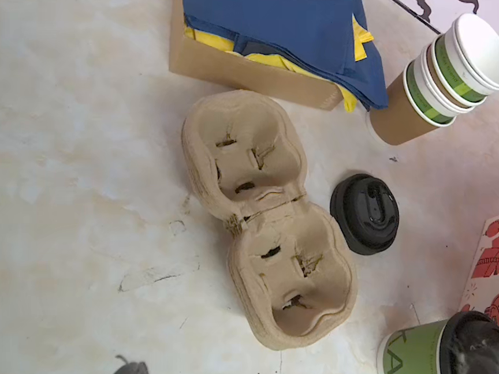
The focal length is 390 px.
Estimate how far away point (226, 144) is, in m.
0.385
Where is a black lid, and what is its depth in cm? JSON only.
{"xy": [364, 206], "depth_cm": 44.0}
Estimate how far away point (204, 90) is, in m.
0.421
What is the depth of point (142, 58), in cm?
39.7
